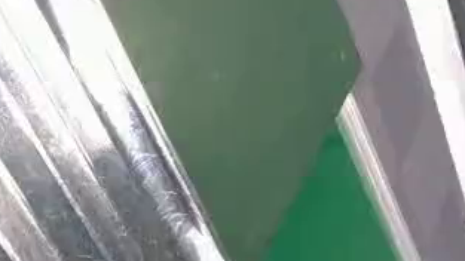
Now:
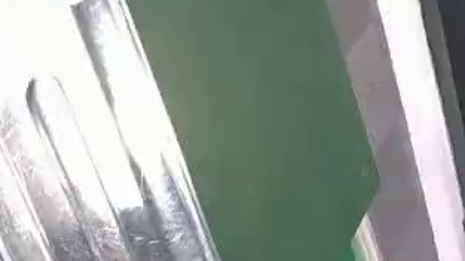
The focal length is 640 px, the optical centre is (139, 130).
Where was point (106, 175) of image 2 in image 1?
[32, 50]
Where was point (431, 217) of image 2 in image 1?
[442, 115]
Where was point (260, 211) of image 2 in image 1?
[228, 96]
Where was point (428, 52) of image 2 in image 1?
out of view
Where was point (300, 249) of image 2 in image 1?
[276, 134]
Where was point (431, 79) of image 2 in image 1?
out of view
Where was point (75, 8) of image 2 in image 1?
out of view
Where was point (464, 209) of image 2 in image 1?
out of view
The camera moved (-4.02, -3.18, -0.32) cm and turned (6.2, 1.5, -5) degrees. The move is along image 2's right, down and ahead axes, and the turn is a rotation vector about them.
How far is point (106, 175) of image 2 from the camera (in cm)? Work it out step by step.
Match in image 1: (32, 50)
Lens distortion: small
Corrected for the turn = (32, 50) rotated by (-6.2, -1.5, 5) degrees = (20, 110)
Parallax in x = 20 − 106 = -86 px
Pixels from centre = 20 − 139 = -119 px
Depth = (focal length × move right − pixels from centre × move ahead) / parallax = (640 × (-4.02) − (-119) × (-0.32)) / (-86) = (-2572.8 − 38.08) / (-86) = -2610.88 / (-86) = 30.4 cm
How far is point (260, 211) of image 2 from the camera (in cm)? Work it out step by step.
Match in image 1: (228, 96)
Lens distortion: small
Corrected for the turn = (228, 96) rotated by (-6.2, -1.5, 5) degrees = (211, 172)
Parallax in x = 211 − 260 = -49 px
Pixels from centre = 211 − 139 = 72 px
Depth = (focal length × move right − pixels from centre × move ahead) / parallax = (640 × (-4.02) − 72 × (-0.32)) / (-49) = (-2572.8 − (-23.04)) / (-49) = -2549.76 / (-49) = 52.0 cm
